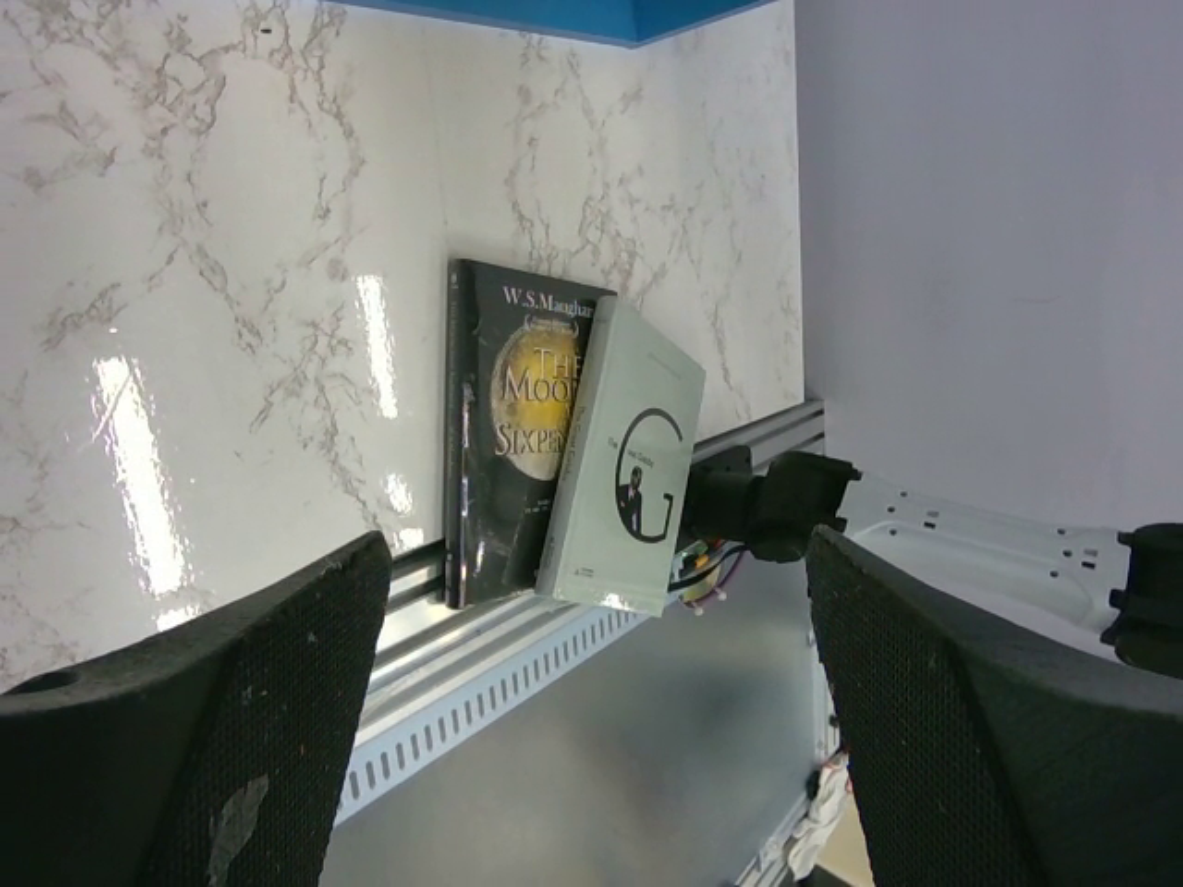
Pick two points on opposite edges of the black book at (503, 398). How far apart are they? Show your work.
Real span ≈ 21.9 cm
Edge pixels: (459, 606), (530, 273)
Apparent span = √((530 - 459)² + (606 - 273)²) = 340 px
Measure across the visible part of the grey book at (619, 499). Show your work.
Real span ≈ 21.4 cm
Edge pixels: (598, 604), (654, 327)
Apparent span = √((654 - 598)² + (604 - 327)²) = 283 px
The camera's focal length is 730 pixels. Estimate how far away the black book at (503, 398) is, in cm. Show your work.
Depth = focal length × real span / apparent span = 730 × 21.9 / 340 = 47.0 cm
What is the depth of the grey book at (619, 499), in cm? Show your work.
Depth = focal length × real span / apparent span = 730 × 21.4 / 283 = 55.2 cm
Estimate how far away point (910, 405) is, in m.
0.84
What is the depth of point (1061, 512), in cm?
76.7
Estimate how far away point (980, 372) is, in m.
0.79
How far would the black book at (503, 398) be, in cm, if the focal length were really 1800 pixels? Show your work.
Depth = focal length × real span / apparent span = 1800 × 21.9 / 340 = 115.9 cm
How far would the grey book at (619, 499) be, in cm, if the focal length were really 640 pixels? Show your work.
Depth = focal length × real span / apparent span = 640 × 21.4 / 283 = 48.4 cm
